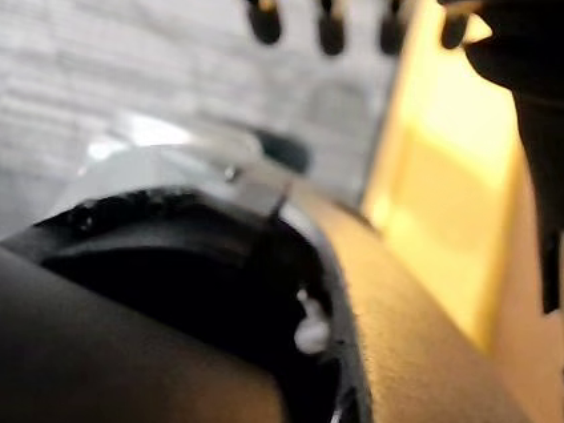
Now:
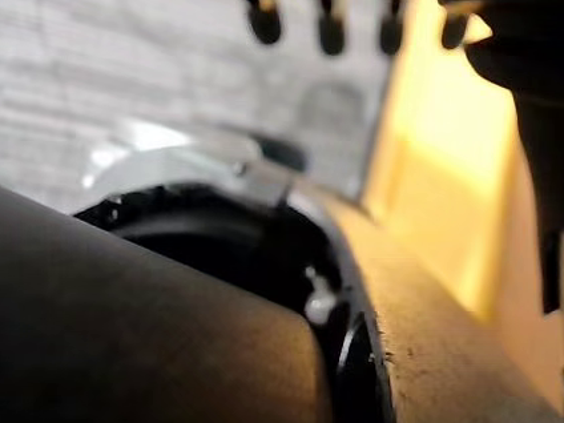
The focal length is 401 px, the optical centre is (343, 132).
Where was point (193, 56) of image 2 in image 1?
[199, 49]
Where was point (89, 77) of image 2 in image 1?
[95, 68]
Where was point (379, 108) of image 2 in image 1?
[385, 106]
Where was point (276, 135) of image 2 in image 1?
[279, 131]
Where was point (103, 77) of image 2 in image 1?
[108, 69]
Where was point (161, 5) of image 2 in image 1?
out of view
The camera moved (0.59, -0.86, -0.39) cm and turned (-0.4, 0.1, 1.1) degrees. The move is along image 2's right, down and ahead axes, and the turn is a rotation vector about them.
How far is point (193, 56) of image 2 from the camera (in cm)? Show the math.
In image 1: (199, 49)
Lens distortion: small
Corrected for the turn = (199, 49) rotated by (0.4, -0.1, -1.1) degrees = (196, 49)
Shift in y = 49 - 56 = -7 px, too small to triangulate
Depth by eye: about 57.7 cm
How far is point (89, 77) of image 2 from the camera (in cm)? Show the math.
In image 1: (95, 68)
Lens distortion: small
Corrected for the turn = (95, 68) rotated by (0.4, -0.1, -1.1) degrees = (93, 70)
Shift in y = 70 - 77 = -7 px, too small to triangulate
Depth by eye: about 53.9 cm
